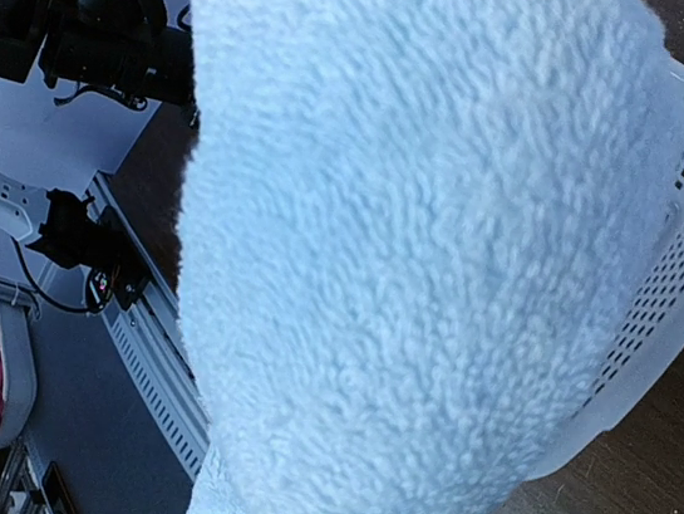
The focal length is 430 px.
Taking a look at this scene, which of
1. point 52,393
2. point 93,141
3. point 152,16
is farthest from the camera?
point 93,141

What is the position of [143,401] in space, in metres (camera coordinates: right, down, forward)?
(-0.244, 0.181, 0.468)

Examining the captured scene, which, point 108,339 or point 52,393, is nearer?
point 108,339

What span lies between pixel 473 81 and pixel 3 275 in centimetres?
90.4

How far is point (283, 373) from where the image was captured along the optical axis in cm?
6.2

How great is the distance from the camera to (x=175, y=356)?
464 mm

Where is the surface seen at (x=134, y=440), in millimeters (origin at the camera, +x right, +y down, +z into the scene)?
(-259, 234, 460)

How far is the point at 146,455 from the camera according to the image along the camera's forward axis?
1.457ft

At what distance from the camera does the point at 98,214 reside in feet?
2.125

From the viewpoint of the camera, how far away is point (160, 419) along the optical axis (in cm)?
44.8

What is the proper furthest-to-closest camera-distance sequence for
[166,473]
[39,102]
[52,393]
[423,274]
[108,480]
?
[52,393]
[39,102]
[108,480]
[166,473]
[423,274]

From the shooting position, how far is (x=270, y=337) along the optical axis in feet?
0.207

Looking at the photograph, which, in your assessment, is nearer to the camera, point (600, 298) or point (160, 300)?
point (600, 298)

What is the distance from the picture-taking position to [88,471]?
1.614 ft

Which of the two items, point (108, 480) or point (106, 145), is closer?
point (108, 480)

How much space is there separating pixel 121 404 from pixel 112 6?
47.8cm

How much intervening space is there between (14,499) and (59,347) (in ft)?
1.193

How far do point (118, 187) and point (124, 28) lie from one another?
488mm

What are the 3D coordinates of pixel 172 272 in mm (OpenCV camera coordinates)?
(-213, 20, 508)

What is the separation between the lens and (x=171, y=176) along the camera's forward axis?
566mm

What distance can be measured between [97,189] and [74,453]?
454mm

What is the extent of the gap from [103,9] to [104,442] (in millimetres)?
534

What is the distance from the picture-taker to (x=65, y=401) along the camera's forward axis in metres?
0.558
